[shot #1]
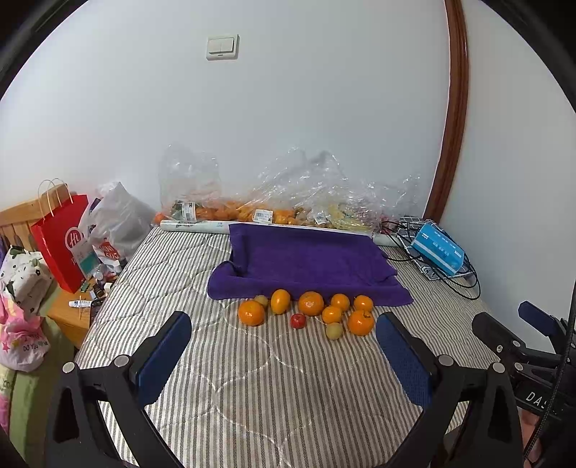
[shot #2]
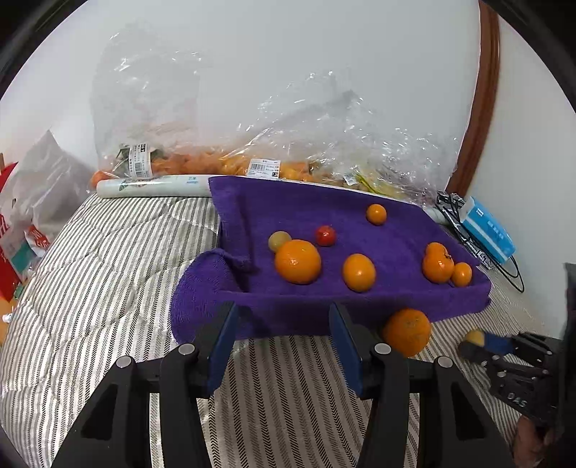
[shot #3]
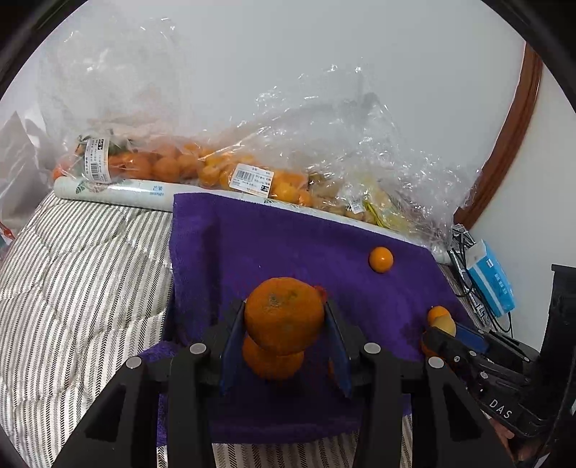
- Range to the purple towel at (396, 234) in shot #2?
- Roughly 31.0 cm from the viewpoint.
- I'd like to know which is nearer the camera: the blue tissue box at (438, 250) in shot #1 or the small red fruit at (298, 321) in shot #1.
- the small red fruit
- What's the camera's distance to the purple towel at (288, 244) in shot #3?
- Its depth is about 23.9 cm.
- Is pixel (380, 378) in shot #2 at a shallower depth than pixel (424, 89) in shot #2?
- yes
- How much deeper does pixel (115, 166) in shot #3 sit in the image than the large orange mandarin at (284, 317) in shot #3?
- It's 8.8 cm deeper.
